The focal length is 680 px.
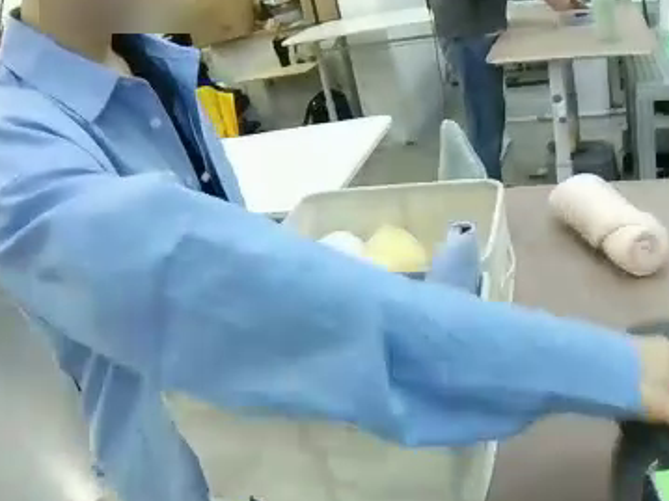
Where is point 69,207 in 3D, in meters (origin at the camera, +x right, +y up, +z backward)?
(-0.172, 0.030, -0.417)

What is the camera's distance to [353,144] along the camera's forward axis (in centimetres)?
161.2

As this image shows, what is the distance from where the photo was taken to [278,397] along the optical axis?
416 millimetres

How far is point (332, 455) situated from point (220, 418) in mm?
103

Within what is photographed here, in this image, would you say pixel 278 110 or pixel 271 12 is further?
pixel 278 110

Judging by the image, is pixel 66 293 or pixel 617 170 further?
pixel 617 170

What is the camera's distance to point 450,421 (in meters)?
0.422

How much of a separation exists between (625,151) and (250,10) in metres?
2.980

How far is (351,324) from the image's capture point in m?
0.402

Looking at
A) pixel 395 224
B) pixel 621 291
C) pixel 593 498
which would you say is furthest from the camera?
pixel 395 224

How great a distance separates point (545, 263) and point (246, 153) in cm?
104.1

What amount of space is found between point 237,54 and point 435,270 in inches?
183.28

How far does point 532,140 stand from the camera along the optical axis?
3.946 meters

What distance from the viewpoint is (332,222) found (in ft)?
3.138

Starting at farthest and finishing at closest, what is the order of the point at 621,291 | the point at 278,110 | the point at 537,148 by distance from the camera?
the point at 278,110 → the point at 537,148 → the point at 621,291

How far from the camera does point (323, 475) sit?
0.575 metres

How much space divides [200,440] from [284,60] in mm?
4593

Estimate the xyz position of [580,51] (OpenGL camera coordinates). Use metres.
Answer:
(0.816, 0.688, -2.112)

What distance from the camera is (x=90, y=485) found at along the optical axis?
2033mm

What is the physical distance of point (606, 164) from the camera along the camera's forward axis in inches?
100.67

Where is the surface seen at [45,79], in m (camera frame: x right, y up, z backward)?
(-0.244, 0.147, -0.523)

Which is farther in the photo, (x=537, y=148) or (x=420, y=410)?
(x=537, y=148)

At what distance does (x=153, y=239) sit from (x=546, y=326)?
25.4 cm
